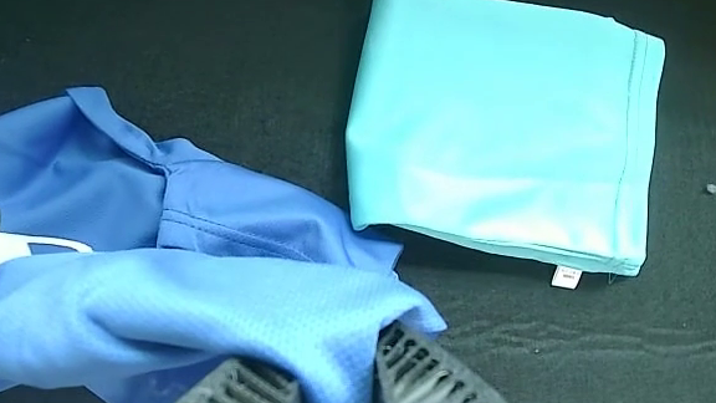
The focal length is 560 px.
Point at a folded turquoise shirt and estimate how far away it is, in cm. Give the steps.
Position in the image: (506, 118)
Edge pixels: (351, 97), (653, 153)
Apparent size = √((653 - 351)² + (153 - 97)²) = 307 px
True size ≈ 17.2 cm
Distance = focal length × true size / apparent size = 560 × 17.2 / 307 = 31.4 cm
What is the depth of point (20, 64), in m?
0.302
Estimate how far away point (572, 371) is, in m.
0.310
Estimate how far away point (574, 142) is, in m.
0.314
